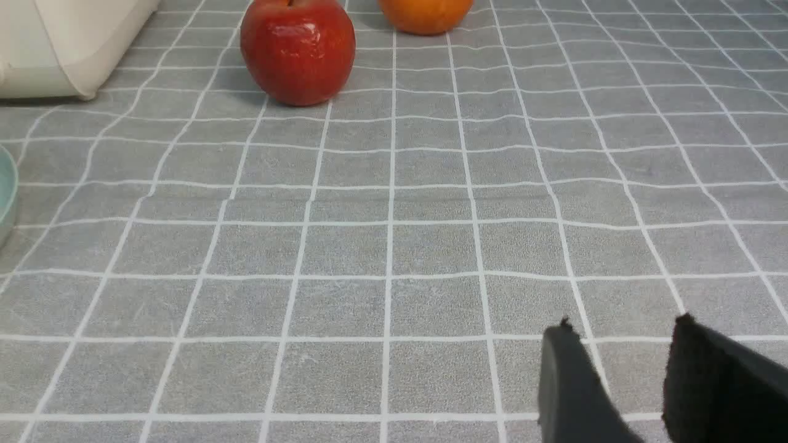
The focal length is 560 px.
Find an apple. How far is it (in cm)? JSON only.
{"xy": [298, 49], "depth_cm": 38.4}
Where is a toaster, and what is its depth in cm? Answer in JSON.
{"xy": [68, 43], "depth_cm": 39.3}
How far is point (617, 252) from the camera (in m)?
0.314
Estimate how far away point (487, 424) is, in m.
0.241
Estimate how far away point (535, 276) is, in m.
0.301
